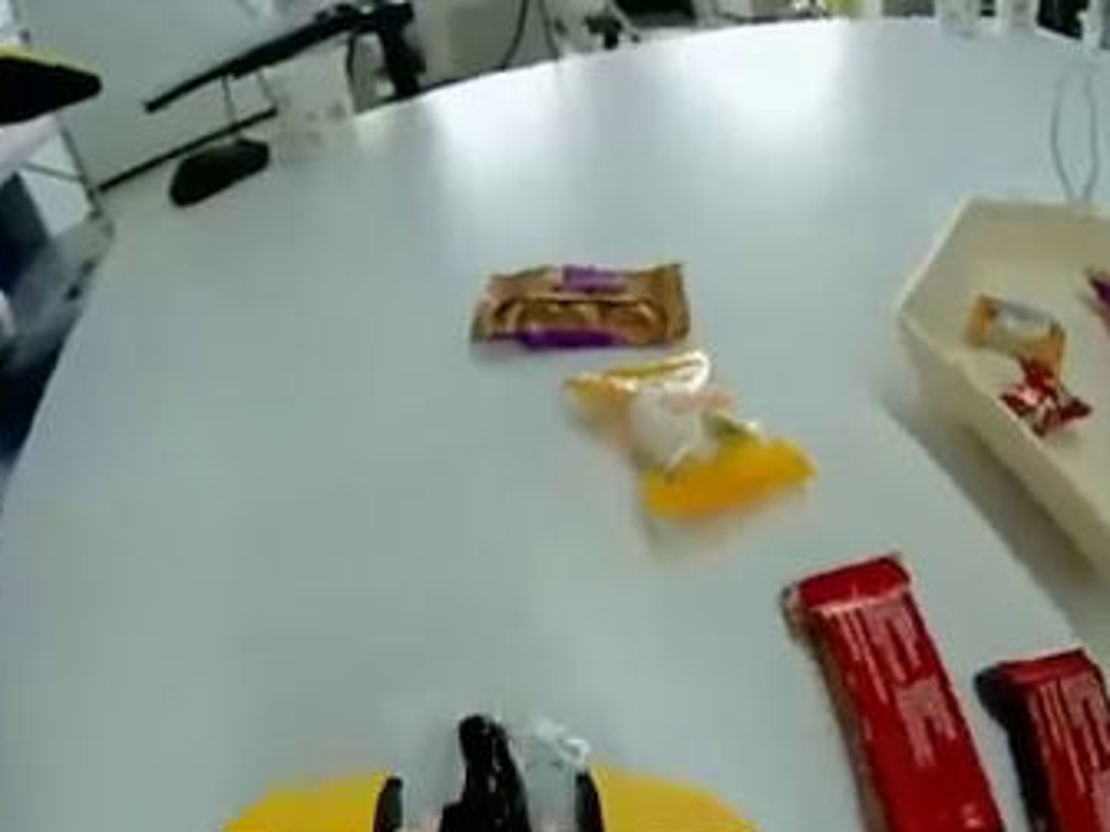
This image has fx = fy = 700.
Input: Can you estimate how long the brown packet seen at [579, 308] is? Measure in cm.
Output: ~8.4 centimeters
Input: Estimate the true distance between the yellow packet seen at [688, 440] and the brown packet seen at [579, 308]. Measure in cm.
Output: ~8.5 centimeters
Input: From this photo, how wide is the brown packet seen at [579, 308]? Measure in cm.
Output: ~3.2 centimeters
